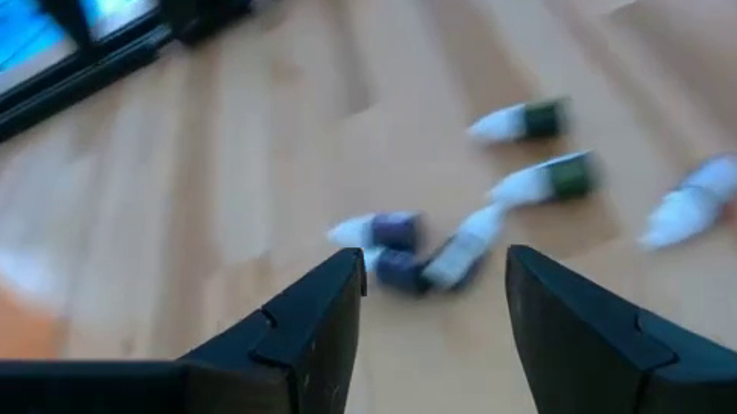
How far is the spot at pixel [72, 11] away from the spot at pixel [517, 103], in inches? 8.9 in
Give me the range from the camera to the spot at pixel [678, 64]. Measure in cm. 24.4 cm
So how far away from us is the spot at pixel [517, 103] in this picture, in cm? 27.7 cm
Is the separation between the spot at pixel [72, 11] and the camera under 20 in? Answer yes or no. yes
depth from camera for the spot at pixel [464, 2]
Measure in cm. 35.0 cm
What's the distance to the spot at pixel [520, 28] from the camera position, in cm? 30.9 cm
